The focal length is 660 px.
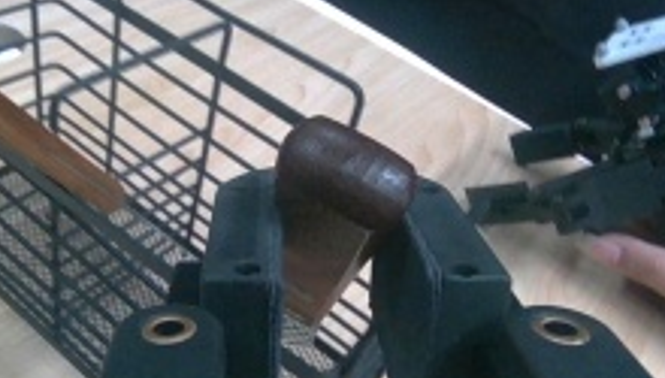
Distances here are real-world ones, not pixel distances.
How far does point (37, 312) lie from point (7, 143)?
155mm

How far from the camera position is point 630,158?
35.7 centimetres

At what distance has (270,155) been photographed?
414 millimetres

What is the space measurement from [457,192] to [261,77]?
0.528 feet

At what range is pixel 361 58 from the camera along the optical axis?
52.8cm

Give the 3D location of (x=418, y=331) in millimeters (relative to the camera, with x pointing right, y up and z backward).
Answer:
(11, -18, -83)

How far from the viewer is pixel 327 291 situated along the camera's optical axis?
0.118 meters

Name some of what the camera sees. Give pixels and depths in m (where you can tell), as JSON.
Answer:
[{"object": "black wire cutlery basket", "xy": [125, 161]}, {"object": "dark wooden utensil handle", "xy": [337, 198], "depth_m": 0.093}]

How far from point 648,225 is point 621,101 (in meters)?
0.078

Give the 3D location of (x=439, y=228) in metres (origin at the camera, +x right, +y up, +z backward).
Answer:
(0.014, -0.005, -0.090)

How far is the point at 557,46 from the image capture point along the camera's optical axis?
49.00 inches

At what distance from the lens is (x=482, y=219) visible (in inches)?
15.61

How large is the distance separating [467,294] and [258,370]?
26 mm

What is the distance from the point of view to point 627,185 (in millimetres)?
353

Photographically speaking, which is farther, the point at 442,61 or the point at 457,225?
the point at 442,61

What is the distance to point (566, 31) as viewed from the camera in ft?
4.015

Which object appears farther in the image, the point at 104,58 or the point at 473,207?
the point at 104,58
